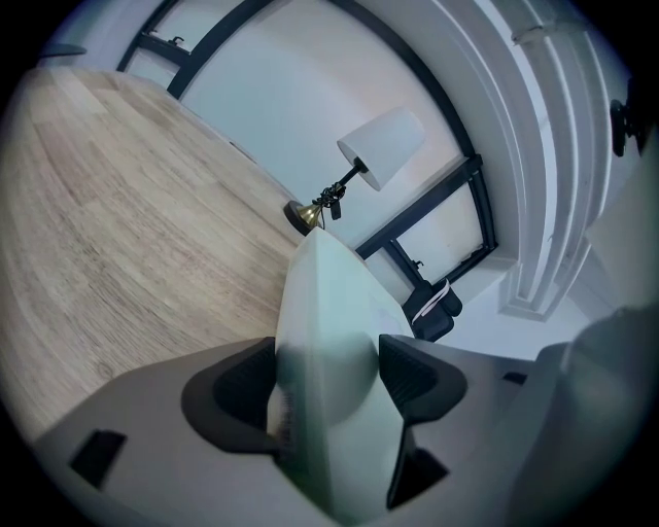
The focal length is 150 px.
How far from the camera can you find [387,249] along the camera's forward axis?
1047 mm

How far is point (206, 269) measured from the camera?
13.1cm

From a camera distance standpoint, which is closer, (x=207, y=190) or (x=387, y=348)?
(x=387, y=348)

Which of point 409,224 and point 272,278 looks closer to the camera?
point 272,278

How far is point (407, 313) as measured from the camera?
106.7 cm

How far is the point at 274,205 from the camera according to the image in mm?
346

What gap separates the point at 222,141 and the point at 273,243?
1.334ft

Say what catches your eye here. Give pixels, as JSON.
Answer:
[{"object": "folder", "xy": [330, 341]}]

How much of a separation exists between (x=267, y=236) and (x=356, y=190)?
2.508 feet

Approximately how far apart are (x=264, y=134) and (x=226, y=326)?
3.104 ft

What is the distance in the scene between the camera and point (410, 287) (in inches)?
52.04

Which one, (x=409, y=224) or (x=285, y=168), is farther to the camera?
(x=409, y=224)

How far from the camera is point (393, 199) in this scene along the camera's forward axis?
0.90 meters

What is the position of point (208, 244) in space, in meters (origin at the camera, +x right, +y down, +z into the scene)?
(-0.136, -0.022, 0.148)

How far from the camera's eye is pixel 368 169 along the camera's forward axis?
11.29 inches

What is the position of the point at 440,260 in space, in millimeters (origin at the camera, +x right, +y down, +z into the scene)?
(947, -27, 1176)

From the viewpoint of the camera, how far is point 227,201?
8.50 inches

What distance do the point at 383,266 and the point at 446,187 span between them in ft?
2.29
